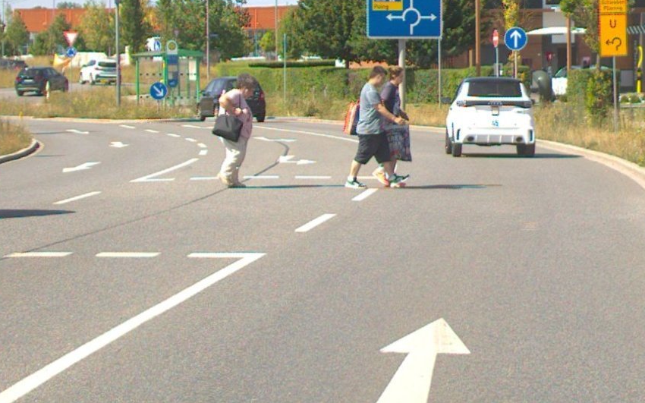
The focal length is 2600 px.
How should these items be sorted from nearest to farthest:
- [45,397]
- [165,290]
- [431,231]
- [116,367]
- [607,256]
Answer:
[45,397] < [116,367] < [165,290] < [607,256] < [431,231]

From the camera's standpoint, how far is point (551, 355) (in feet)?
46.8

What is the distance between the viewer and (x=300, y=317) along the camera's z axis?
16184mm

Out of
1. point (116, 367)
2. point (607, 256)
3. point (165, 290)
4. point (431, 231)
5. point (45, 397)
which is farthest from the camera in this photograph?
point (431, 231)

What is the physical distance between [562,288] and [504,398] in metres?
6.09

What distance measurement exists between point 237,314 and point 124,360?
2595mm

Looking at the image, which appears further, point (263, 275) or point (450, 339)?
point (263, 275)

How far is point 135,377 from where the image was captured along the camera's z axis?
1298 cm

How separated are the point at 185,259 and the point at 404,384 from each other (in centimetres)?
866

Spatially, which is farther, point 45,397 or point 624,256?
point 624,256

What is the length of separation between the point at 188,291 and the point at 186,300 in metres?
0.62

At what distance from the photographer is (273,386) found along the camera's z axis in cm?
1264

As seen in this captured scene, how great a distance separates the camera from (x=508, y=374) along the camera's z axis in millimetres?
13189

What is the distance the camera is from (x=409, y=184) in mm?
33993

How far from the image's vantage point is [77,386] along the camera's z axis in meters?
12.7

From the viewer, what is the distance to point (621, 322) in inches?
625

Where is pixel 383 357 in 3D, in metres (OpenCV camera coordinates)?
(0.33, 0.82, 13.87)

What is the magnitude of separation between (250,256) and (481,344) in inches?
272

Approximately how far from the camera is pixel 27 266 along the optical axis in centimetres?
2029

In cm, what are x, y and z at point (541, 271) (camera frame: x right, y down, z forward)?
(167, 53, 1984)

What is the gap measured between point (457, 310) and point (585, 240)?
7123 mm

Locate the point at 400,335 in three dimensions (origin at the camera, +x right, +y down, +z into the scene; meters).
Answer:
(0.45, 0.76, 14.97)
